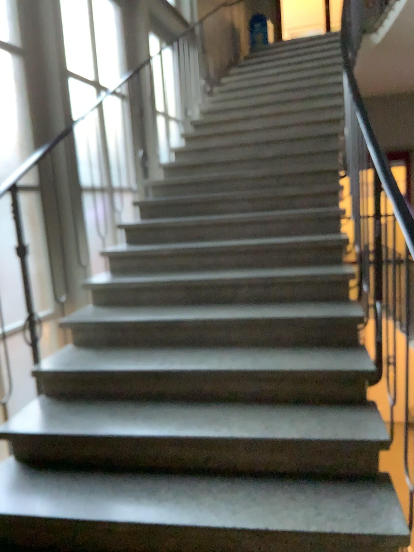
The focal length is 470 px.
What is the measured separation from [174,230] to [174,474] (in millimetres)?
1849

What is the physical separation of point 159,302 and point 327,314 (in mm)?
969

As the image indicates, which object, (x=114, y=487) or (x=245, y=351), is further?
(x=245, y=351)

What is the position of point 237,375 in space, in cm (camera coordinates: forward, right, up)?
(211, 14, -47)

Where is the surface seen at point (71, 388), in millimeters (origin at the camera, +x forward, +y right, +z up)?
(2301, -661, -579)

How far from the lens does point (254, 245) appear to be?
302 cm

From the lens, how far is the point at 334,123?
400 centimetres

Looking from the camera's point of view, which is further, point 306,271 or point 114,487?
point 306,271

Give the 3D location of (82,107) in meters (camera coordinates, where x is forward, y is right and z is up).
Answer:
(3.40, -0.90, 1.17)

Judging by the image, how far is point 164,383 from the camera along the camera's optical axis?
2199 mm

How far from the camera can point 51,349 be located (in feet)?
9.24

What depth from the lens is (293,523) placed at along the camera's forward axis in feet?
5.06

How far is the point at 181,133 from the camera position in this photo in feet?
15.8

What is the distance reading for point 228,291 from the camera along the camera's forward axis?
8.87 feet

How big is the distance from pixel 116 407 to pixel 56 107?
7.04ft

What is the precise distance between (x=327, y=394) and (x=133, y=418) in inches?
33.3

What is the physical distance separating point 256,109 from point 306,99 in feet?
1.74

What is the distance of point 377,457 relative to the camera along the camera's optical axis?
5.80 feet

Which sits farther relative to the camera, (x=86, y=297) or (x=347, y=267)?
(x=86, y=297)

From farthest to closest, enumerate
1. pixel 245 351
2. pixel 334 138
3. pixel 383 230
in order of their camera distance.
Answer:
1. pixel 334 138
2. pixel 245 351
3. pixel 383 230

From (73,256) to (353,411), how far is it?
80.4 inches

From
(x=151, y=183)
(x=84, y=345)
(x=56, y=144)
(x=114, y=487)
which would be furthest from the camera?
(x=151, y=183)

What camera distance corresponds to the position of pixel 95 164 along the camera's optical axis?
135 inches
